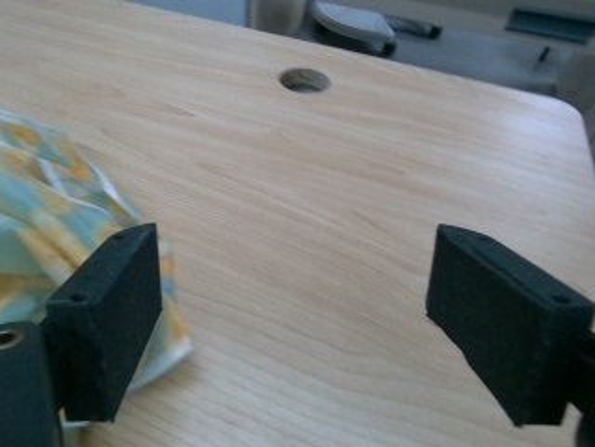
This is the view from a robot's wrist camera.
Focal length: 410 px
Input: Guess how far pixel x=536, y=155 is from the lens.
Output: 34.4 centimetres
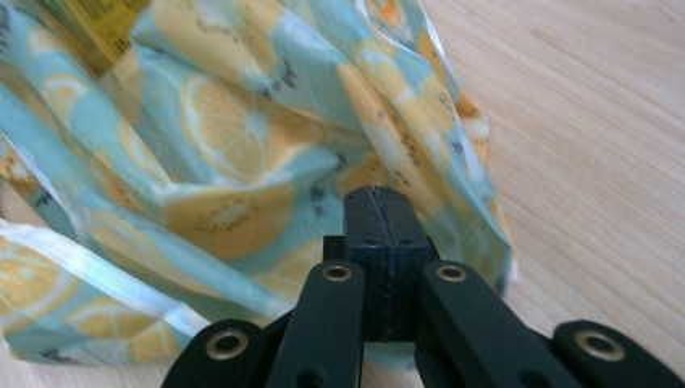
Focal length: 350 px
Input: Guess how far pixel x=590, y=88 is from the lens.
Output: 17.3 centimetres
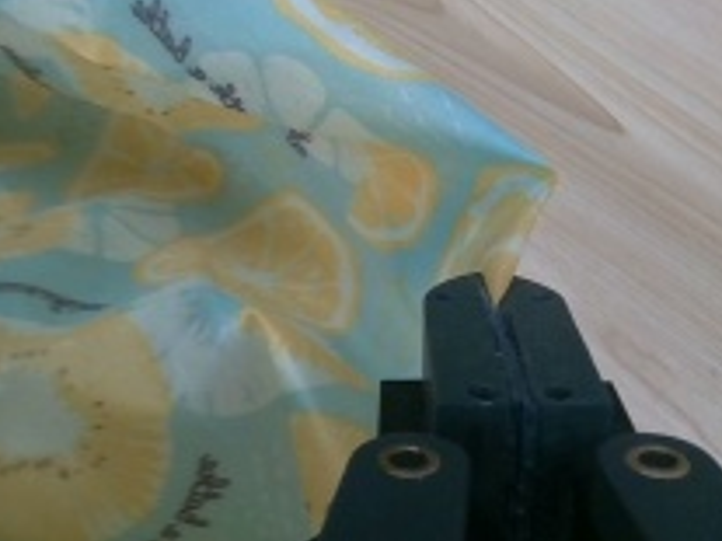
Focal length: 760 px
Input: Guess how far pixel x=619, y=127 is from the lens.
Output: 21.7 centimetres
